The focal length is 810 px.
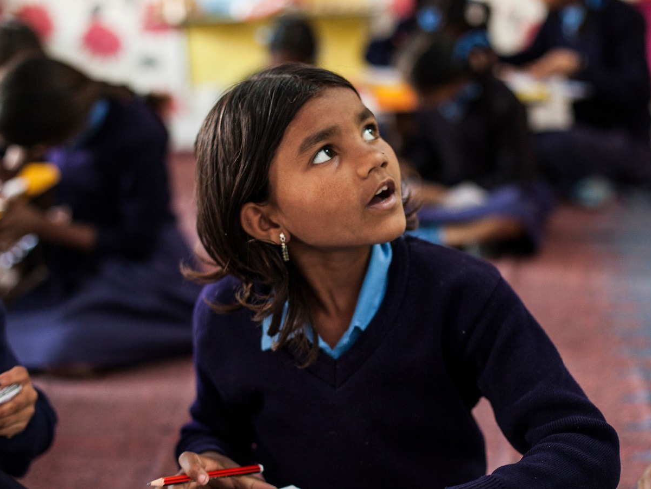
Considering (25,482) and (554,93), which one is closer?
(25,482)

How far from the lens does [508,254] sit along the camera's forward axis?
2953mm

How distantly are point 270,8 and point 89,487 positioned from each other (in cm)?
391

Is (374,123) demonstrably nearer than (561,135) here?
Yes

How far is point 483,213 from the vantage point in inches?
112

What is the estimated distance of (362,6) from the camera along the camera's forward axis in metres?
4.97

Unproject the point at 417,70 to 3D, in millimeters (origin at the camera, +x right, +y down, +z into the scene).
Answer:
(325, -610, 2840)

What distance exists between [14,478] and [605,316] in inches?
67.8

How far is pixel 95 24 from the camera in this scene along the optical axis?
5301 mm

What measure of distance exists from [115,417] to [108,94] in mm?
844

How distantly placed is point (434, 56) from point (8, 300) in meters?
1.60

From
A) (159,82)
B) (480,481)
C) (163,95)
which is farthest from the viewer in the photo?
(159,82)

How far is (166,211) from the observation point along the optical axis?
92.1 inches

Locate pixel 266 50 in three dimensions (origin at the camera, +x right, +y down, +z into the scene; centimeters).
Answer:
(-37, -120, 505)

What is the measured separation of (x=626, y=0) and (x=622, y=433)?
295cm

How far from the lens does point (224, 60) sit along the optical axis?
5.24 metres

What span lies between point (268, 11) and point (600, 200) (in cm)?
250

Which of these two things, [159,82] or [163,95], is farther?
[159,82]

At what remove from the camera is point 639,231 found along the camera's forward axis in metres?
3.09

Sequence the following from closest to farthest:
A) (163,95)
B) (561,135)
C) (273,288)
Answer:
(273,288)
(163,95)
(561,135)

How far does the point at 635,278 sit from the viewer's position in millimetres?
2587

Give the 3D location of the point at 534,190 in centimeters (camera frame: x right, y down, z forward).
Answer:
(77, -20, 298)

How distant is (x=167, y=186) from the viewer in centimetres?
231
